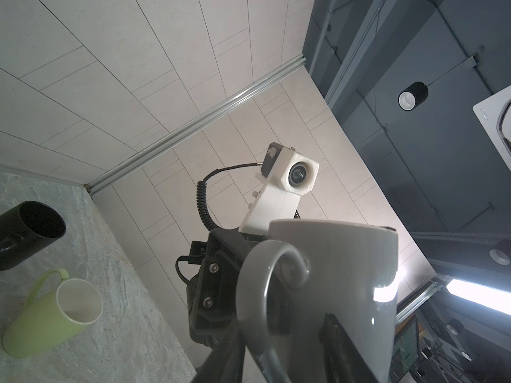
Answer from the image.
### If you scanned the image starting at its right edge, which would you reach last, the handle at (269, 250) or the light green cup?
The light green cup.

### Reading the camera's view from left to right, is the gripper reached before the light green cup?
No.

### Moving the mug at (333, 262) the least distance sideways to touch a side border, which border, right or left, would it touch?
Right.

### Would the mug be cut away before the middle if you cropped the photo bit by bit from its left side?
No.

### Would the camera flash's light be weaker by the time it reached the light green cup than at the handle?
Yes.

